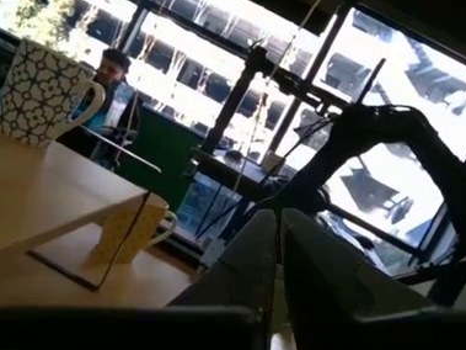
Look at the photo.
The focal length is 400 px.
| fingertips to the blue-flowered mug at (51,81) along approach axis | 333 mm |
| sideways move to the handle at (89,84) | Left by 177 mm |
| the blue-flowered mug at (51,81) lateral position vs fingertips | Left by 215 mm |
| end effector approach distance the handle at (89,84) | 342 mm |
